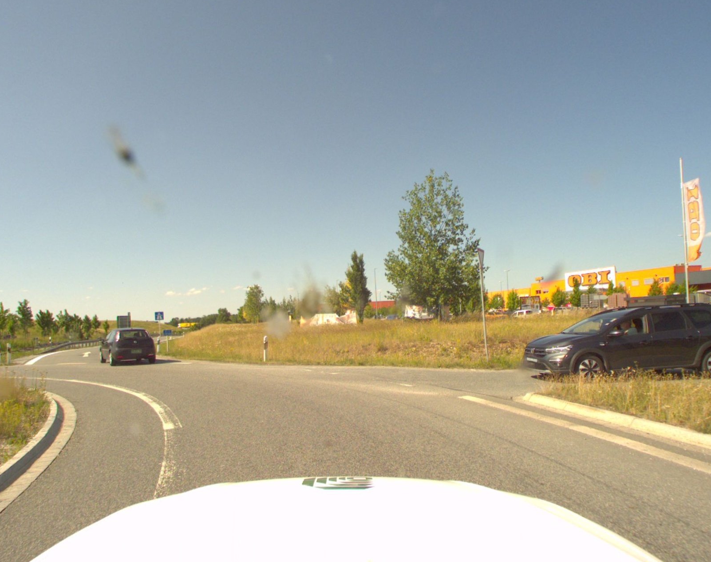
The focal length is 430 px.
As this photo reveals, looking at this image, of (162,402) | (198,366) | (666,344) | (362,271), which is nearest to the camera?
(162,402)

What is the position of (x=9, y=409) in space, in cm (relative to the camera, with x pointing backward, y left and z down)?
(-617, 530, 193)

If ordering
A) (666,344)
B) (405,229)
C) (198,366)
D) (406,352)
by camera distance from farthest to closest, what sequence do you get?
(405,229), (406,352), (198,366), (666,344)

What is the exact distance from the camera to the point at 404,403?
713 cm

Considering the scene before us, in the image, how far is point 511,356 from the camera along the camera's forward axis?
13.4 m

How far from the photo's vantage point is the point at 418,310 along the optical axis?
1210 inches

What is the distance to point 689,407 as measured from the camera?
18.3 ft

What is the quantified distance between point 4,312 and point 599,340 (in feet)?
283

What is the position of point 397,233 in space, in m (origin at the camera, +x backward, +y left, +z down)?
(-32.49, -3.03, -3.38)

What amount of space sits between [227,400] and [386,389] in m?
3.15

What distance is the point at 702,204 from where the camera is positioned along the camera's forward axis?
24.3 meters

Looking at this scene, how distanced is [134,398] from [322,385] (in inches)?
151

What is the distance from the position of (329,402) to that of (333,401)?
0.13 meters

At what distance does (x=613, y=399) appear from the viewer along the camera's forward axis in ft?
20.7

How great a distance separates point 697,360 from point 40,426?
41.2 ft

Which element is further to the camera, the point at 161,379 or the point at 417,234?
the point at 417,234

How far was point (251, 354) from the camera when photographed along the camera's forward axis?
1657 centimetres

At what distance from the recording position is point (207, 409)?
7061 mm

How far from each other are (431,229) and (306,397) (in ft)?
80.4

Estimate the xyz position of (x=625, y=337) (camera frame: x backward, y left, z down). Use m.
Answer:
(-9.69, -5.87, 1.24)

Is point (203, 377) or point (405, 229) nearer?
point (203, 377)

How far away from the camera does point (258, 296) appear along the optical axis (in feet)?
173

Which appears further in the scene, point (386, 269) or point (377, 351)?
point (386, 269)
